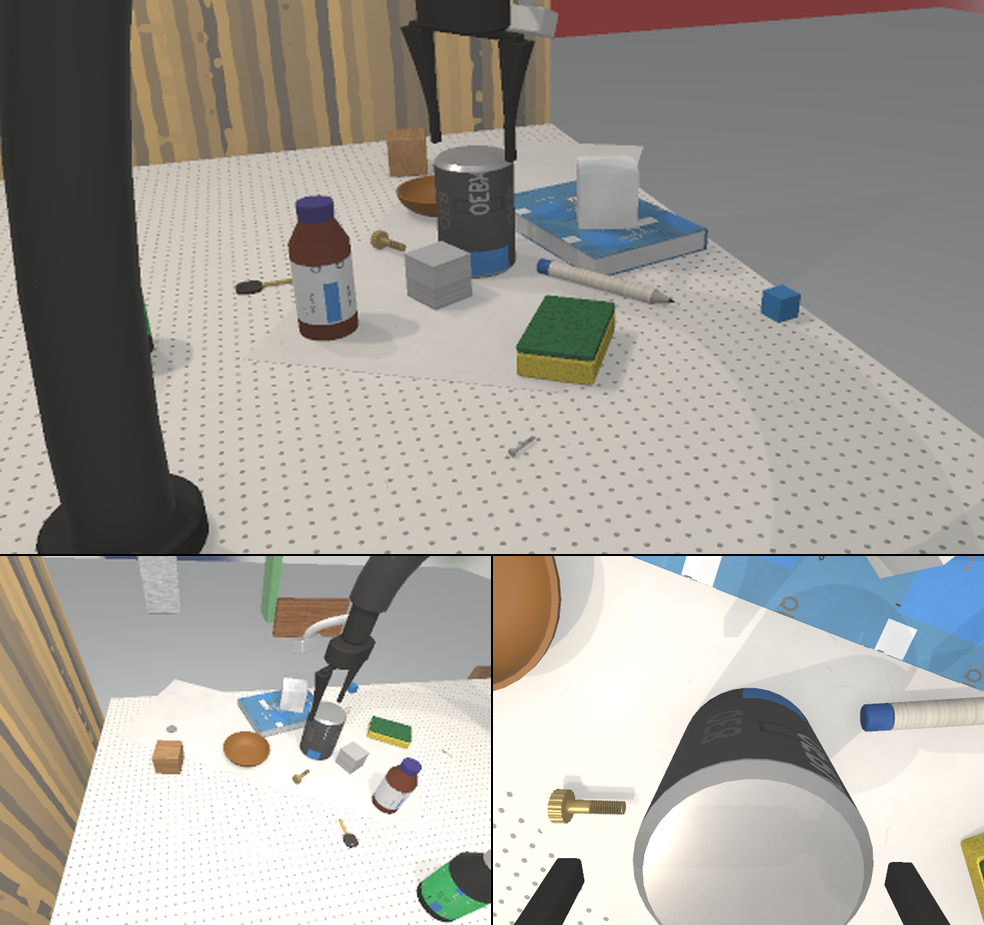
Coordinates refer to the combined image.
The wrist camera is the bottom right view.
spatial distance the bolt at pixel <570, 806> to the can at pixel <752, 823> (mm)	147
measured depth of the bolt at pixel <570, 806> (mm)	219
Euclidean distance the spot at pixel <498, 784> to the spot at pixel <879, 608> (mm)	228
